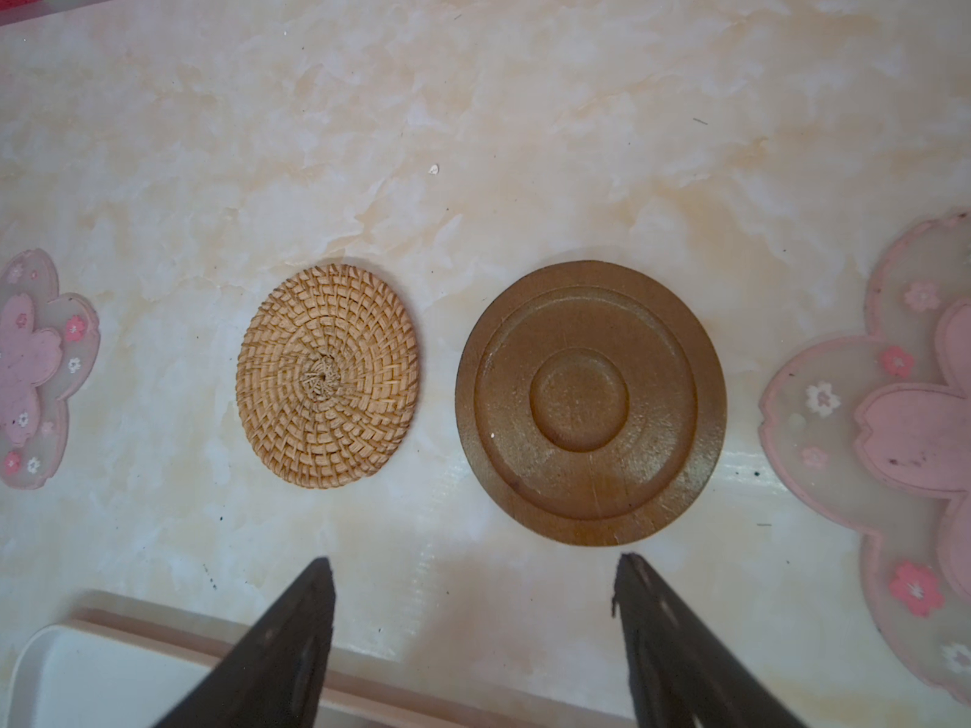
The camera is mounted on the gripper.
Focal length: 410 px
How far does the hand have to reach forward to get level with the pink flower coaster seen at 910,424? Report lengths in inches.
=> about 2.4 inches
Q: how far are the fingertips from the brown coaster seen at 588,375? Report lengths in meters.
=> about 0.102 meters
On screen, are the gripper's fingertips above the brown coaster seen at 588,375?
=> no
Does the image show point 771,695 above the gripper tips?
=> no
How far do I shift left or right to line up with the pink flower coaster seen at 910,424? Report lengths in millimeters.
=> right 159 millimeters
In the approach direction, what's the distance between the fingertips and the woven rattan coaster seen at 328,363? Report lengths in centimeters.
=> about 12.4 centimeters
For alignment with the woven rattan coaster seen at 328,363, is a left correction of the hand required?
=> yes
